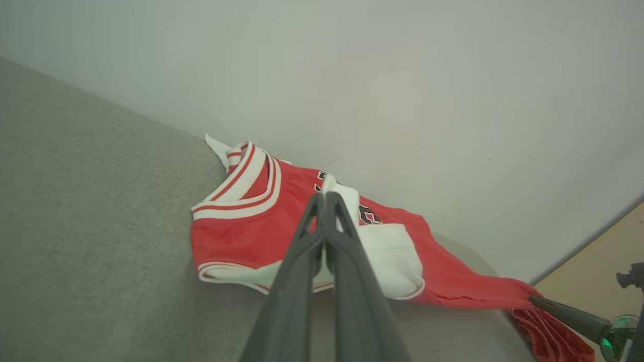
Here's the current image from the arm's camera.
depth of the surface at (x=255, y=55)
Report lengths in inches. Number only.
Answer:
17.0
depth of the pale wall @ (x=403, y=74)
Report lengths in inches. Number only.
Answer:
19.9
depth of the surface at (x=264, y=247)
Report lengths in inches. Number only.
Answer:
8.1
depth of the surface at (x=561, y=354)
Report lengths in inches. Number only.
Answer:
12.6
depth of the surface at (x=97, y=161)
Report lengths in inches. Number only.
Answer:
7.6
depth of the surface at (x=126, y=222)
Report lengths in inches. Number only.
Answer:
6.4
